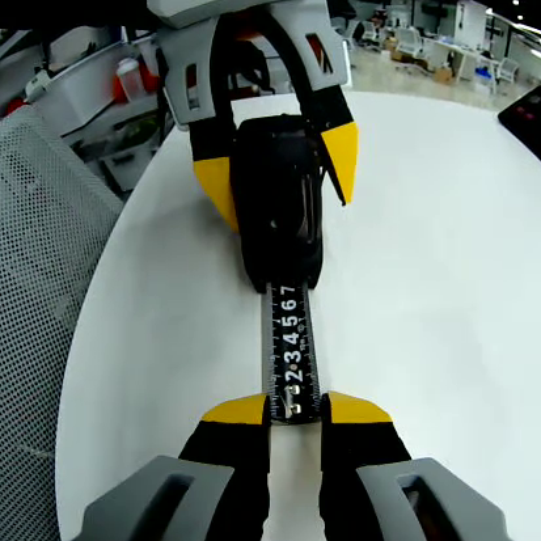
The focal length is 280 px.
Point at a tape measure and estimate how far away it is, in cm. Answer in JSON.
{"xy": [291, 362], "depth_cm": 12.5}
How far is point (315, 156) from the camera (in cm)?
13.5
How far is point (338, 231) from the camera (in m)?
0.20
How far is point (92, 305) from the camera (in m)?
0.16
